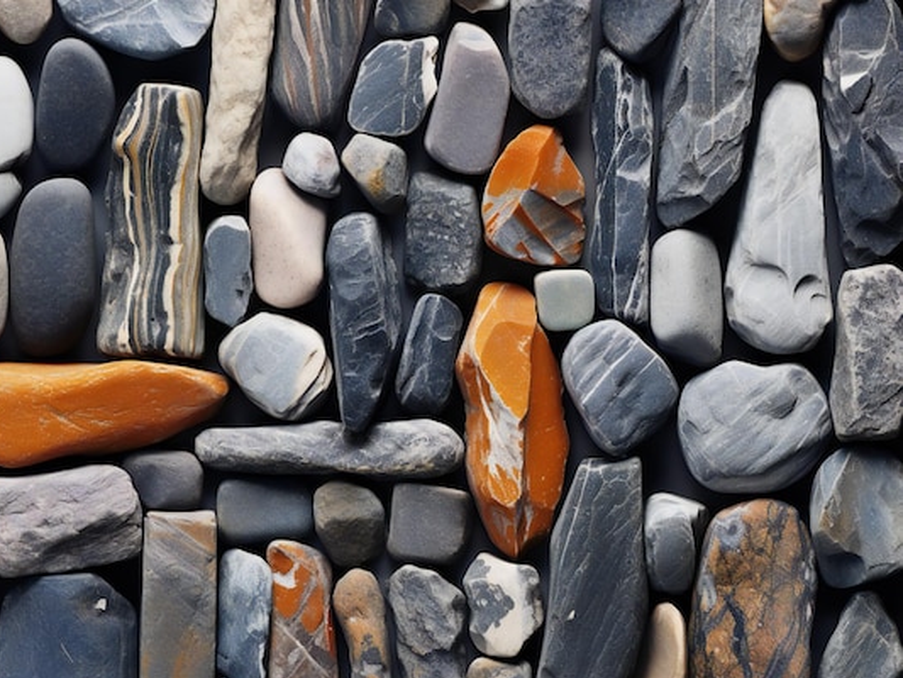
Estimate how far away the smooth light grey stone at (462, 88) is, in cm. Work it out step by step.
Endpoints: (485, 31), (453, 171)
Actual span ≈ 4.0 cm
Span in pixels = √((485 - 453)² + (171 - 31)²) = 144 px
Focal length ≈ 2420 px
Depth = focal length · actual span / span in pixels = 2420 · 4.0 / 144 = 67.2 cm
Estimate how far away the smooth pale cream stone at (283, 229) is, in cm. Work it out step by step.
Endpoints: (279, 168), (288, 309)
Actual span ≈ 4.0 cm
Span in pixels = √((288 - 279)² + (309 - 168)²) = 141 px
Depth = focal length · actual span / span in pixels = 2420 · 4.0 / 141 = 68.7 cm
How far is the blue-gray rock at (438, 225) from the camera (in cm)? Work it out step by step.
Endpoints: (443, 177), (443, 292)
Actual span ≈ 3.2 cm
Span in pixels = 292 - 177 = 115 px
Depth = focal length · actual span / span in pixels = 2420 · 3.2 / 115 = 67.3 cm
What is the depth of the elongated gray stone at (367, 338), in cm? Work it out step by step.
Endpoints: (350, 213), (363, 433)
Actual span ≈ 6.2 cm
Span in pixels = √((363 - 350)² + (433 - 213)²) = 220 px
Depth = focal length · actual span / span in pixels = 2420 · 6.2 / 220 = 68.2 cm
